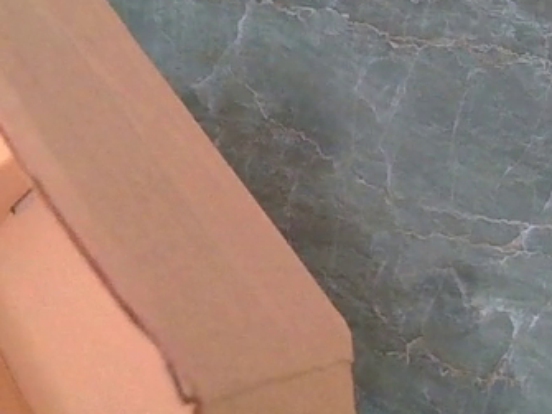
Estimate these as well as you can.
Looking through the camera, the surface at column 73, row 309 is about 0.225 meters away.
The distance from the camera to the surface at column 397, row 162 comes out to 0.239 meters.
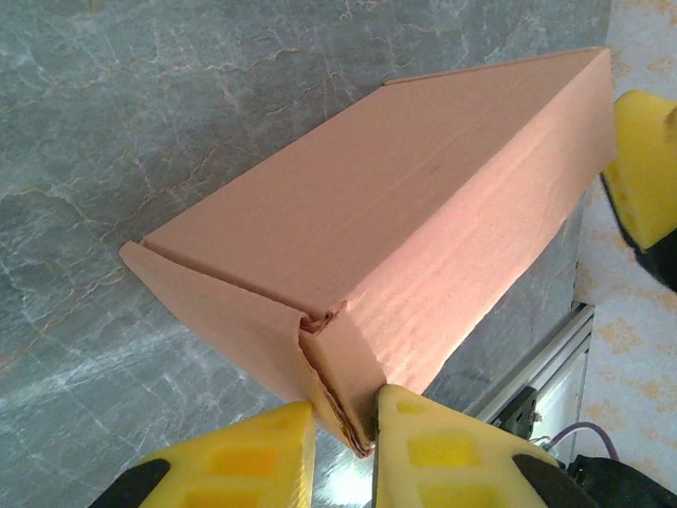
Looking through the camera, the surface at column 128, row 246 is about 0.142 meters away.
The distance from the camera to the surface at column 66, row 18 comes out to 0.120 meters.
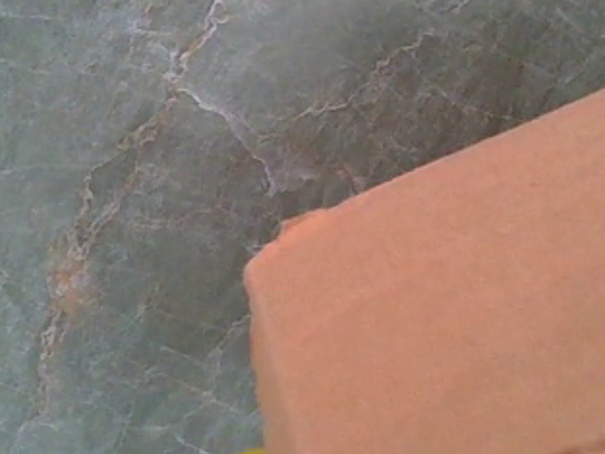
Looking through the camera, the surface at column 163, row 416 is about 0.216 meters away.
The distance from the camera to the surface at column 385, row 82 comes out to 0.220 meters.
